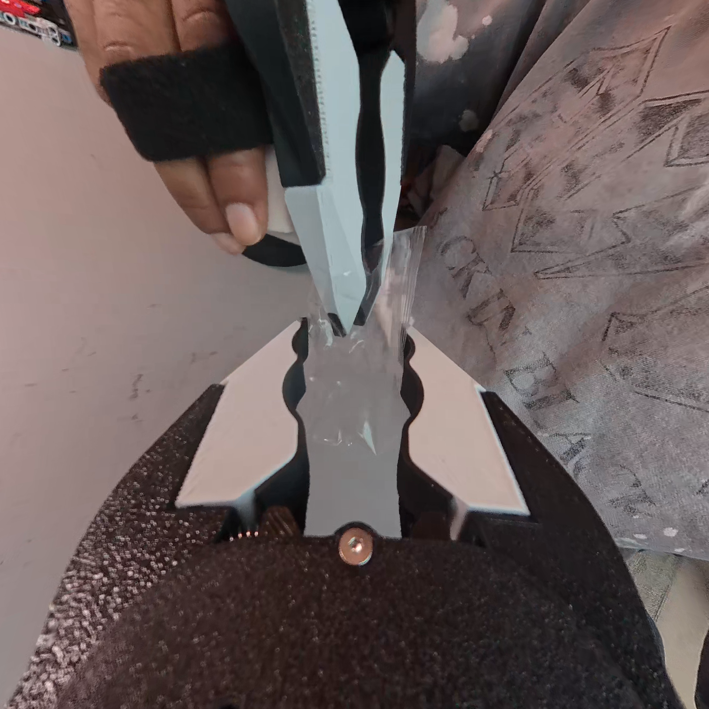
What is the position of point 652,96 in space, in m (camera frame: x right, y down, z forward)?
(0.172, -0.149, 0.172)

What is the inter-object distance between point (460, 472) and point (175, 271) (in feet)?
0.782

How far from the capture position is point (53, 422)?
5.65 inches

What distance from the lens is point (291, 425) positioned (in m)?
0.080

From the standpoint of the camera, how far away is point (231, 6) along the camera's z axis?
0.062 metres

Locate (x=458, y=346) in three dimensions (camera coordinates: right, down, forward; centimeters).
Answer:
(8.0, -0.6, 22.9)

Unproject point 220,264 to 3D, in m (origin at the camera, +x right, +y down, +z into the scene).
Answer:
(-0.111, -0.074, 0.246)

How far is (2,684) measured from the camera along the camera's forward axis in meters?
0.100

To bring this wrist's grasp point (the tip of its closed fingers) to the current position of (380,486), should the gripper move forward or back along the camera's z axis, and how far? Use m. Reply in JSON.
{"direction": "forward", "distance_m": 0.046}

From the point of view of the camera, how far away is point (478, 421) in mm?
82

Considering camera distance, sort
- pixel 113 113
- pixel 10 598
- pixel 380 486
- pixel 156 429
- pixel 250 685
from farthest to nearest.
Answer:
pixel 113 113 > pixel 380 486 > pixel 156 429 > pixel 10 598 > pixel 250 685

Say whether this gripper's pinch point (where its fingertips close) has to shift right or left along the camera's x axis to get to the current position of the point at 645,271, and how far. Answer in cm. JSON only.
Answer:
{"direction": "right", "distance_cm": 16.0}

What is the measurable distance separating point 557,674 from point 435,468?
3.5 centimetres

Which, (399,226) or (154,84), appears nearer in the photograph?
(154,84)

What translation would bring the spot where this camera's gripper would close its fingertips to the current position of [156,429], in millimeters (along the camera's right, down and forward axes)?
(-107, 55, 8)

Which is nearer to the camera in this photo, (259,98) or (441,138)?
(259,98)

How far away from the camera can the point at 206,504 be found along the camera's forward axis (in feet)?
0.203

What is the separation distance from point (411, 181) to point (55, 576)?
1.540 feet

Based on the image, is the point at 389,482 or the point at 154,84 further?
the point at 389,482

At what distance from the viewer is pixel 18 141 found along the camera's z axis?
22.7 cm

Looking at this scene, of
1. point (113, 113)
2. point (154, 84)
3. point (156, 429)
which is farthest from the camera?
point (113, 113)

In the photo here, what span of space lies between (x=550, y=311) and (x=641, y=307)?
0.139ft

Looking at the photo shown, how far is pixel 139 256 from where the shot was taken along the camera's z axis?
21.6 cm

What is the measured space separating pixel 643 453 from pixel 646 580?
4.870 ft

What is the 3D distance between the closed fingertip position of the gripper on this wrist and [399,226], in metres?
0.235

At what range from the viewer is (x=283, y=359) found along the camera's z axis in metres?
0.106
